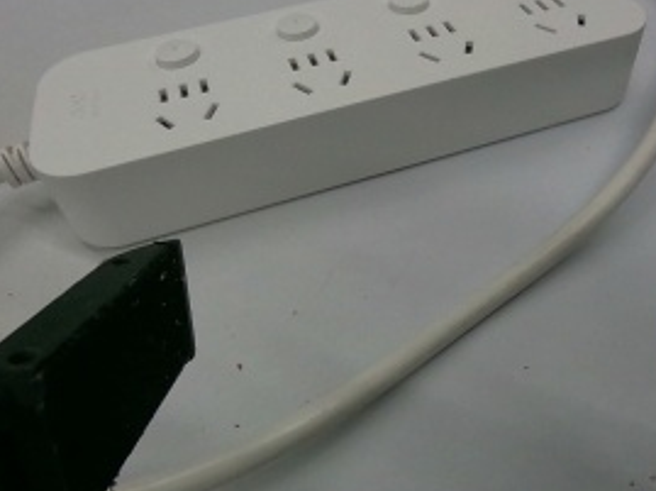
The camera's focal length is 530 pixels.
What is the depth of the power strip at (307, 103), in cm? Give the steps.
Actual size ≈ 19.5 cm
Opposite edges: (30, 165), (642, 30)
Apparent size = sqrt((642 - 30)^2 + (165 - 30)^2) = 627 px
Distance from the camera = focal length * actual size / apparent size = 530 * 19.5 / 627 = 16.5 cm
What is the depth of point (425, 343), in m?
0.133
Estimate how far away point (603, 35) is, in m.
0.176
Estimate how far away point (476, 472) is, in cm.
11.8
